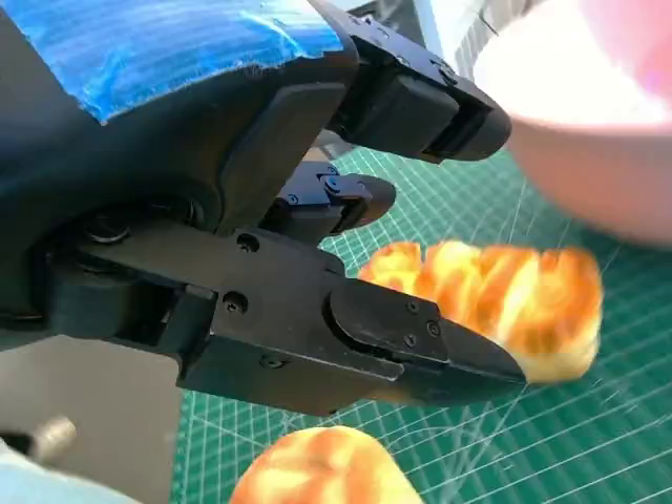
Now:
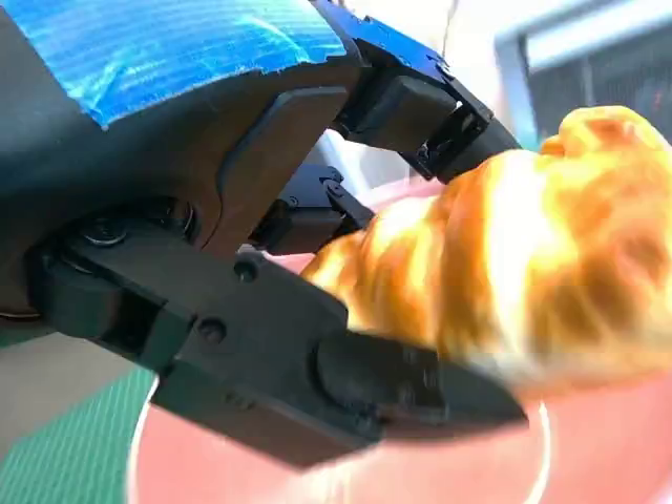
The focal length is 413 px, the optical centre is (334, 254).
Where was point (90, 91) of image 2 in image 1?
moved
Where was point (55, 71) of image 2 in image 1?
moved
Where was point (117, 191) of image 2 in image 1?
on the gripper
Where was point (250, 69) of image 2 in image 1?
moved
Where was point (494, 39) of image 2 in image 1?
out of view
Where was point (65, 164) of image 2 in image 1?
on the gripper
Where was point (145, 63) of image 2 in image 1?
moved
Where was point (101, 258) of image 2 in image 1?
on the gripper
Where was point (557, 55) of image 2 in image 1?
out of view
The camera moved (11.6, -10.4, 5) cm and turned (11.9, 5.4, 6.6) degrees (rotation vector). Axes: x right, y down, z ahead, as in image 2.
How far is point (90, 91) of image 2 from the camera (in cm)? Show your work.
In image 1: it moved, so can't triangulate
Depth: about 5.1 cm
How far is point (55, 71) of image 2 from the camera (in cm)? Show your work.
In image 1: it moved, so can't triangulate
Depth: about 5.0 cm
